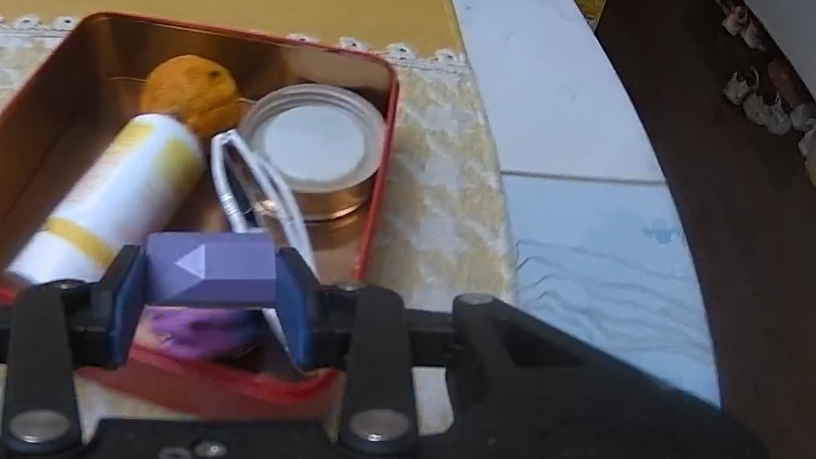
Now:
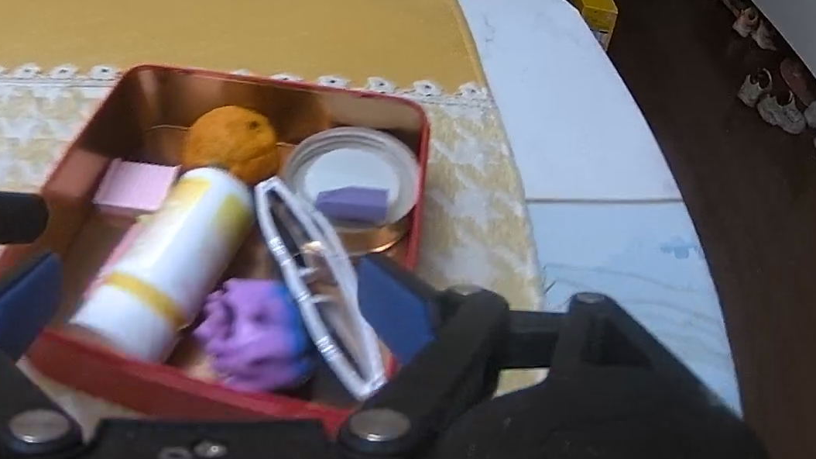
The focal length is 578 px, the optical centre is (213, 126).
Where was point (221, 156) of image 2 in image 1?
[179, 104]
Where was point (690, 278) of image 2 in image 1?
[672, 264]
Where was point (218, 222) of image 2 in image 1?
[162, 168]
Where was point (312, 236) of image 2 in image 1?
[267, 195]
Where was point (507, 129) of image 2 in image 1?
[484, 97]
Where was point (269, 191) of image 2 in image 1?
[226, 145]
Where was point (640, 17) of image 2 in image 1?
[630, 5]
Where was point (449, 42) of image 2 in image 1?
[427, 7]
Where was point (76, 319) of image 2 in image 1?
[11, 267]
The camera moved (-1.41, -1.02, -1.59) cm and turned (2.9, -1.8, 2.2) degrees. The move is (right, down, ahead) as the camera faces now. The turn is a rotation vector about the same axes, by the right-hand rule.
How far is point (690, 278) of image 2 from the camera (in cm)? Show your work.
Same point in image 1: (672, 264)
Lens distortion: too large to triangulate
Depth ≈ 25.6 cm
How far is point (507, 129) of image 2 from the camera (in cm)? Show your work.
Same point in image 1: (484, 97)
Lens distortion: too large to triangulate
Depth ≈ 36.9 cm
